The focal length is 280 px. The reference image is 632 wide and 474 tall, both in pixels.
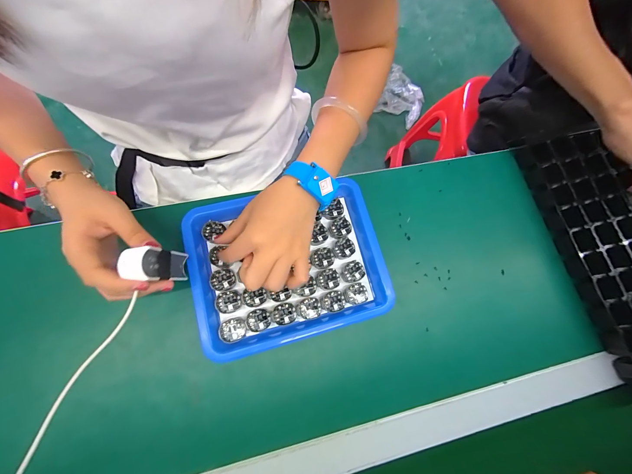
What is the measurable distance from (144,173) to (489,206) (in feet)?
1.551

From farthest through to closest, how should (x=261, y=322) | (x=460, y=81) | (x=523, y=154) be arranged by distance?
(x=460, y=81), (x=523, y=154), (x=261, y=322)

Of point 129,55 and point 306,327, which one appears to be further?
point 306,327

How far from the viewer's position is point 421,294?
351mm

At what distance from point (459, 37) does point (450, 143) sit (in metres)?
0.970

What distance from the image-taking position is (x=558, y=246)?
0.379m

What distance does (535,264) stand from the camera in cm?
37.1

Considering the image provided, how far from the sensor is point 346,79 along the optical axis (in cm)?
30.8

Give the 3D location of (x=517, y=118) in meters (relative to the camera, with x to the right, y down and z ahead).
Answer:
(0.392, -0.230, 0.538)

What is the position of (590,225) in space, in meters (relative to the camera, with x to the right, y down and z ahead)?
(0.364, -0.016, 0.368)

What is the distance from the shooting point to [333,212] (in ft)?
1.169

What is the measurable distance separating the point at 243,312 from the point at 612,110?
49.3cm

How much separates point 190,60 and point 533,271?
1.470 feet

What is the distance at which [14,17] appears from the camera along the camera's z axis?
5.71 inches

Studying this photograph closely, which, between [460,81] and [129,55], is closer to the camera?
[129,55]

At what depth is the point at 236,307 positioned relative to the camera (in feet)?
1.034

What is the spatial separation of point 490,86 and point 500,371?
609 mm

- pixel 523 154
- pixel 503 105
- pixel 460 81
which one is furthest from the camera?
pixel 460 81

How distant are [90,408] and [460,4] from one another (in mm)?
2109

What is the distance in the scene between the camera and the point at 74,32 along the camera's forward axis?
0.159 m

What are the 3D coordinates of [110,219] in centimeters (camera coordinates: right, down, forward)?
(-18.8, -1.6, 25.2)

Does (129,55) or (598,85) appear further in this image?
(598,85)

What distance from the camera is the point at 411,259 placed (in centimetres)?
36.5
